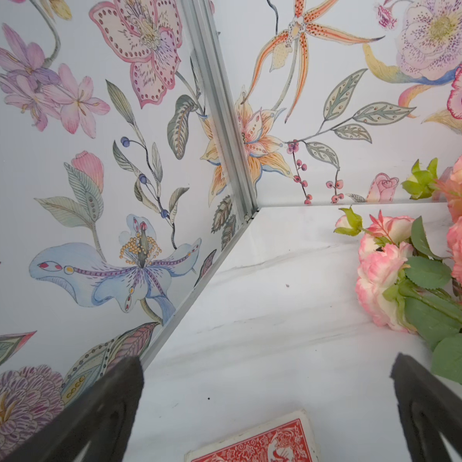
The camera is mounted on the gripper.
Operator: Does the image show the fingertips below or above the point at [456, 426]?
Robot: Above.
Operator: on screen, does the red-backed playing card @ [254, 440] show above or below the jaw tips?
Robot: Below.
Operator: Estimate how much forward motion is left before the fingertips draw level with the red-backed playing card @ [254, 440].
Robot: Roughly 1.4 in.
